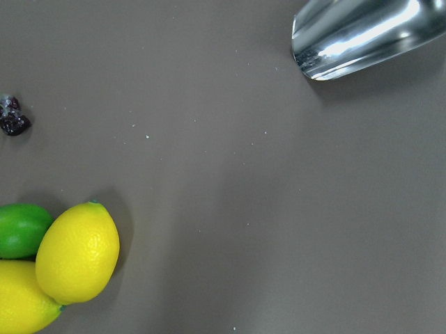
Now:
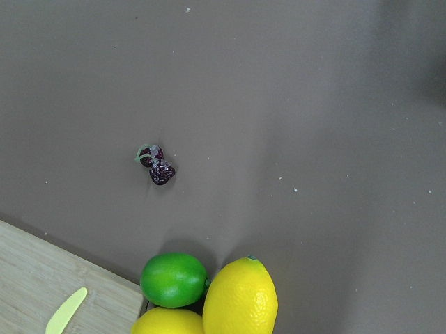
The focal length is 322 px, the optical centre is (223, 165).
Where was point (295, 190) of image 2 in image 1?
[147, 137]
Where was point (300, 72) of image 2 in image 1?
[155, 21]
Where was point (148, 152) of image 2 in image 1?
[1, 102]
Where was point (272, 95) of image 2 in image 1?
[128, 43]
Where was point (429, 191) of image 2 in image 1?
[265, 132]
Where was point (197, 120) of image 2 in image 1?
[55, 70]
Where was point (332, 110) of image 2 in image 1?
[183, 58]
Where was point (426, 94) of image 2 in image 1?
[265, 41]
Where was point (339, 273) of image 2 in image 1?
[185, 215]
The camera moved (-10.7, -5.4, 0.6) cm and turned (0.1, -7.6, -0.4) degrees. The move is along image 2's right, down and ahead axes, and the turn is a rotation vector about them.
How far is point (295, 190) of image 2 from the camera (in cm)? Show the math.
Match in image 1: (147, 137)
Lens distortion: small
With the camera's turn undone = (147, 137) rotated by (-0.1, 7.6, 0.4) degrees = (191, 138)
Disparity in x = 191 - 295 = -104 px
Pixels from centre = 191 - 223 = -32 px
Depth = (focal length · move right - pixels from centre · move ahead) / disparity = (322 · (-10.7) - (-32) · 0.6) / (-104) = (-3445.4 - (-19.2)) / (-104) = -3426.2 / (-104) = 32.9 cm
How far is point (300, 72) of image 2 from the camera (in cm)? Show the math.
Match in image 1: (155, 21)
Lens distortion: small
With the camera's turn undone = (155, 21) rotated by (-0.1, 7.6, 0.4) degrees = (200, 24)
Disparity in x = 200 - 300 = -100 px
Pixels from centre = 200 - 223 = -23 px
Depth = (focal length · move right - pixels from centre · move ahead) / disparity = (322 · (-10.7) - (-23) · 0.6) / (-100) = (-3445.4 - (-13.8)) / (-100) = -3431.6 / (-100) = 34.3 cm
